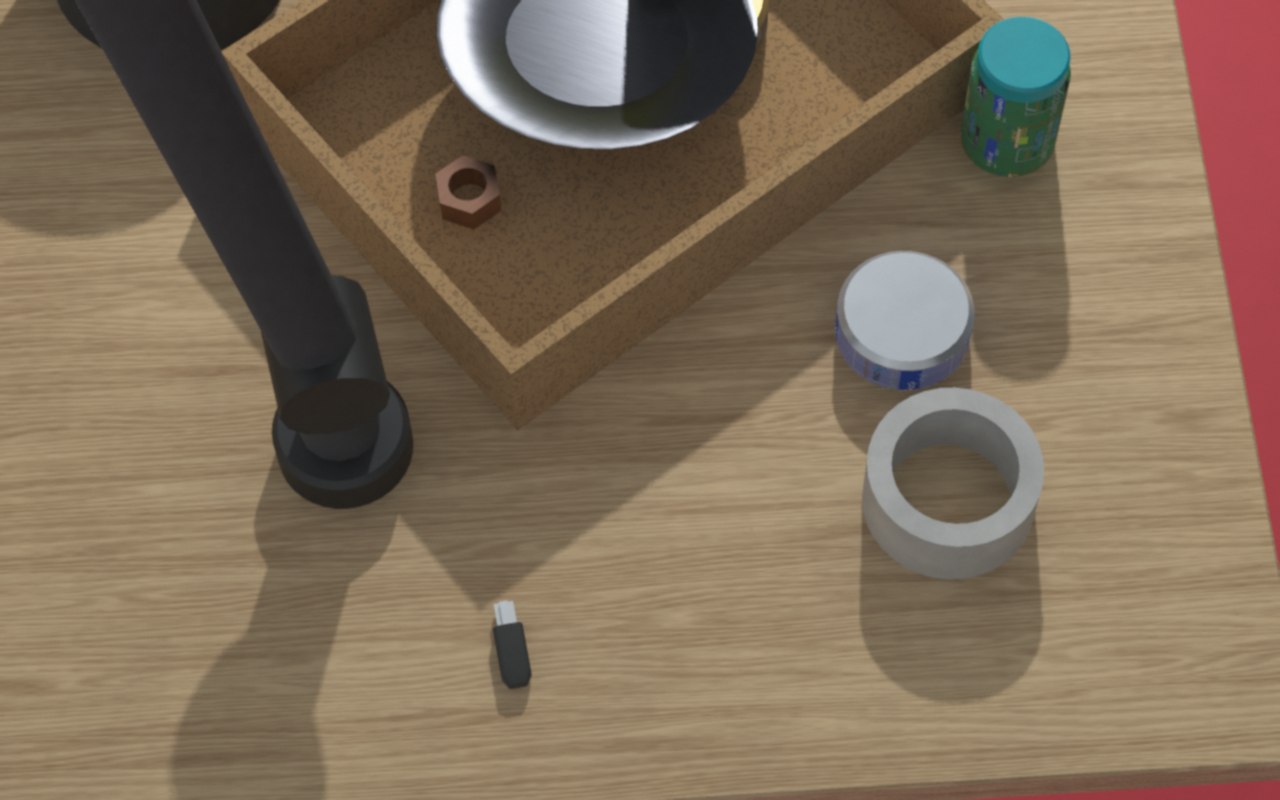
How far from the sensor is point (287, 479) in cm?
165.6

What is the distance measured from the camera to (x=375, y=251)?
5.597ft

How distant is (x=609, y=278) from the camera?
172.8 centimetres

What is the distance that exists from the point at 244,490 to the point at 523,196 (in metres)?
0.267

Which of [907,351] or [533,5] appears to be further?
[533,5]

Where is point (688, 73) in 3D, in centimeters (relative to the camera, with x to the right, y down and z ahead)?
(3.1, -20.9, 173.7)

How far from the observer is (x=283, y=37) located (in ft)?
5.706

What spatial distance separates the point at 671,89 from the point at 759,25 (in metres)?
0.090

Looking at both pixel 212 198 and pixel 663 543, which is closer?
pixel 212 198

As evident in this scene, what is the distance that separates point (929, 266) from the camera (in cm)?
169.3

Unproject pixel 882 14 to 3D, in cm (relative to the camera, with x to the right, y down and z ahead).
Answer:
(16.3, -25.8, 182.0)

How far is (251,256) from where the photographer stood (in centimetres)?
141.0

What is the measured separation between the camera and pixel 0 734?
1594 millimetres

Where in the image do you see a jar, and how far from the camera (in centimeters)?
(1016, 96), 168.0 centimeters

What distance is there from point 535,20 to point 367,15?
0.372ft

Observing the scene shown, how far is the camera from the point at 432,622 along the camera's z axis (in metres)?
1.624

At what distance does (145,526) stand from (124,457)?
1.97 inches

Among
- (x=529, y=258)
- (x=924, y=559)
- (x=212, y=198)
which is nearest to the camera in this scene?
(x=212, y=198)
